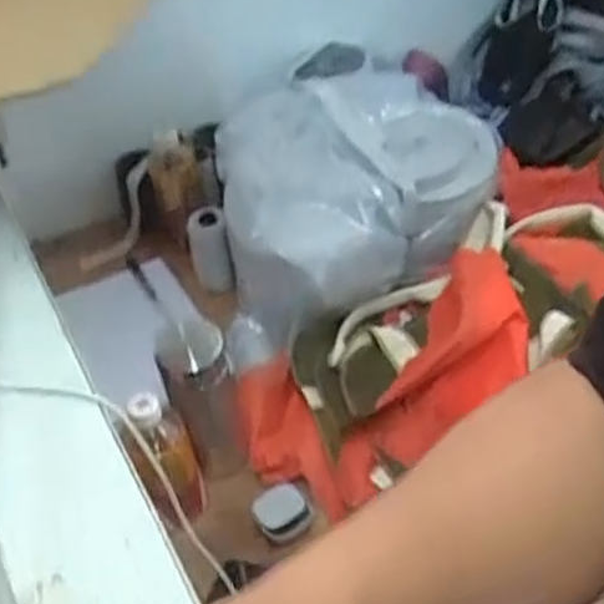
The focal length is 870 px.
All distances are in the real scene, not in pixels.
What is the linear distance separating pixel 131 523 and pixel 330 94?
2.552 ft

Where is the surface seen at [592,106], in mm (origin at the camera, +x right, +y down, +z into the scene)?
(434, -292, 1278)

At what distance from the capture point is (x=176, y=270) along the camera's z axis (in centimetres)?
133.1

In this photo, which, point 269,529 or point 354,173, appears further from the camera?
point 354,173

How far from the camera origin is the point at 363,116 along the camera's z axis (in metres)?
1.130

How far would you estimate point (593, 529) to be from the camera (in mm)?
371

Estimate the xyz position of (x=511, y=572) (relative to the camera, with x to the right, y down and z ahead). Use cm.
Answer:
(8.3, 10.7, 33.6)

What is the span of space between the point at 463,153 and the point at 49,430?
0.712m

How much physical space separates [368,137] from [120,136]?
34.9 centimetres

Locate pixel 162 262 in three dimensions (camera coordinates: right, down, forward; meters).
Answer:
(-0.203, -0.058, 1.278)

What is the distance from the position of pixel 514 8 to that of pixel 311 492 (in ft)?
2.648

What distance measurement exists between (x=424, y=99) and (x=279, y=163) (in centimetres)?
25.9

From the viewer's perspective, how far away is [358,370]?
100.3 centimetres

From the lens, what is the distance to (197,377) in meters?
0.878

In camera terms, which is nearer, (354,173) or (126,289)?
(354,173)

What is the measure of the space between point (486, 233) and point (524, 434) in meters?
0.729

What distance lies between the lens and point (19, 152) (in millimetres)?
1119

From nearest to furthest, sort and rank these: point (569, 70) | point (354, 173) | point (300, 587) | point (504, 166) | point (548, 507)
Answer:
point (300, 587) → point (548, 507) → point (354, 173) → point (504, 166) → point (569, 70)

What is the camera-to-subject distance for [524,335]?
0.967 m

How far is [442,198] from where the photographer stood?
1077 mm

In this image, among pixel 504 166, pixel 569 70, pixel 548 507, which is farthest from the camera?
pixel 569 70

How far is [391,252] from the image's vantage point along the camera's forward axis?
3.490ft
